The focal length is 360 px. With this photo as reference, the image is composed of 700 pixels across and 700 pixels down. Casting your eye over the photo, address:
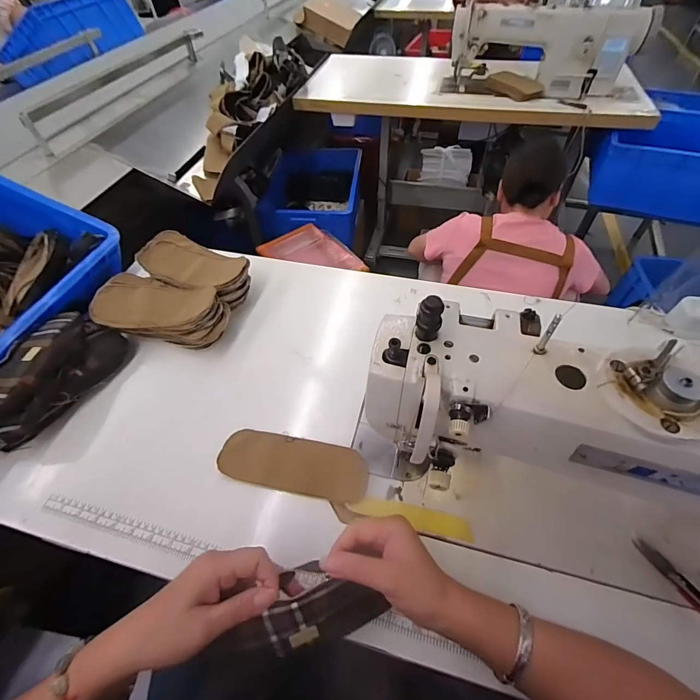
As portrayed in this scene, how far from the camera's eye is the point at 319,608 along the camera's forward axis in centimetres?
32.3

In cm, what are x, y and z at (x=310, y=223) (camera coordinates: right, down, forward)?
(-14.0, -44.8, 129.3)

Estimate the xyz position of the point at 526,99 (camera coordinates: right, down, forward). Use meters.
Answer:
(0.567, -0.807, 1.173)

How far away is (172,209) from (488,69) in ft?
3.903

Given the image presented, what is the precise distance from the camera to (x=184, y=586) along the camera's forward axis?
0.993 ft

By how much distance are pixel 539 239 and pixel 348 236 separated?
0.653 m

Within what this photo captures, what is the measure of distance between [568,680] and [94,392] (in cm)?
63.1

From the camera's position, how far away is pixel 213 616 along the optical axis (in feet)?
0.949

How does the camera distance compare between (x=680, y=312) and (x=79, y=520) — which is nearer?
(x=79, y=520)

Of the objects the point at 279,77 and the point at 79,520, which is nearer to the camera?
the point at 79,520

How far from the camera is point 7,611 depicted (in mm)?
714

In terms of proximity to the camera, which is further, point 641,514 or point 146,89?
point 146,89

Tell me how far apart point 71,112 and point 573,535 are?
1371 mm

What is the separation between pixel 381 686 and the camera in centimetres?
45.4

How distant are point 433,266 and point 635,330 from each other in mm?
747

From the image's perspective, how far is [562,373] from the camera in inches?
10.84

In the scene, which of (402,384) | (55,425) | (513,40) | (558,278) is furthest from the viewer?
(513,40)

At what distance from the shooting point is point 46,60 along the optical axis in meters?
1.300

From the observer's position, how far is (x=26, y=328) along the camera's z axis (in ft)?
1.722

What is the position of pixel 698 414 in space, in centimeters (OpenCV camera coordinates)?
(23.9, 4.4, 25.0)

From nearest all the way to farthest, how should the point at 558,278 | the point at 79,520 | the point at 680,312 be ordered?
the point at 79,520 < the point at 680,312 < the point at 558,278

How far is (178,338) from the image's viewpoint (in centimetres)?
55.9

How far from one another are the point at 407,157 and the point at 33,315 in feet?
7.657
